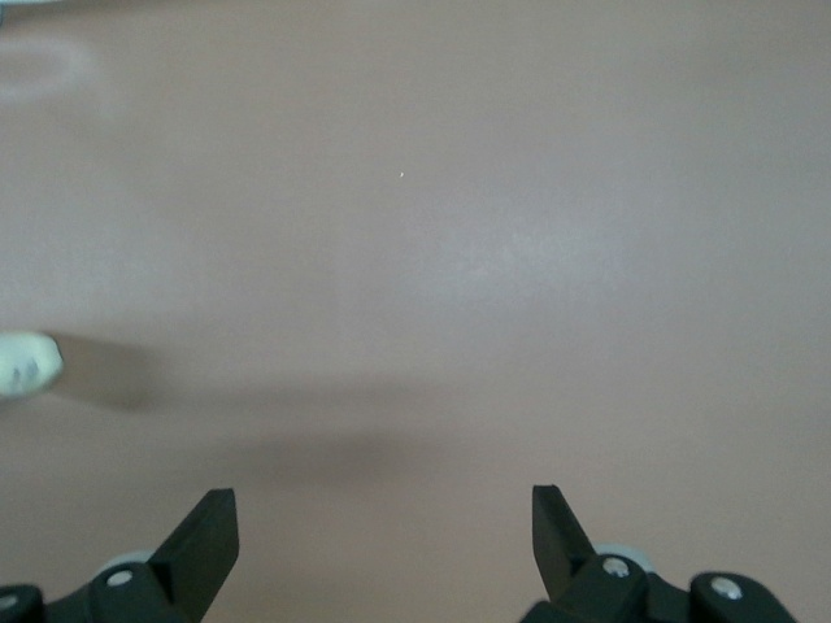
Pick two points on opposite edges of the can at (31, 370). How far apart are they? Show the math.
Physical size ~ 7.2 cm
Edges: (31, 332), (31, 395)
Apparent size = 395 - 332 = 63 px
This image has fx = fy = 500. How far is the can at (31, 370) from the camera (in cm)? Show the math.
Distance from the camera = focal length * physical size / apparent size = 500 * 7.2 / 63 = 57.1 cm
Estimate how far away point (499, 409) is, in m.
0.59
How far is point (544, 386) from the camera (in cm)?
58.5
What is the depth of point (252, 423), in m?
0.60
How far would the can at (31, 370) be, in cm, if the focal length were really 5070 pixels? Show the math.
Distance from the camera = focal length * physical size / apparent size = 5070 * 7.2 / 63 = 579.4 cm
